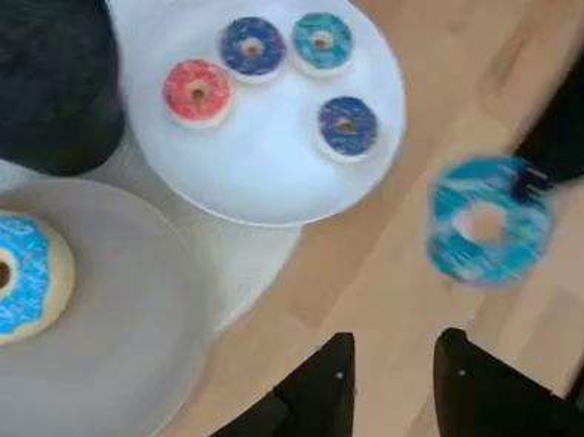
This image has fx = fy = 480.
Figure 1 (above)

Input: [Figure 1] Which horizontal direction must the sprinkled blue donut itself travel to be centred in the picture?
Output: left
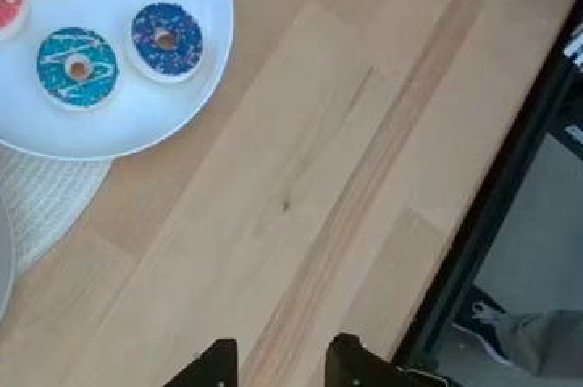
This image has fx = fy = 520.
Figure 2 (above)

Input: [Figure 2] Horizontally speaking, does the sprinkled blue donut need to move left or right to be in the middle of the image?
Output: right
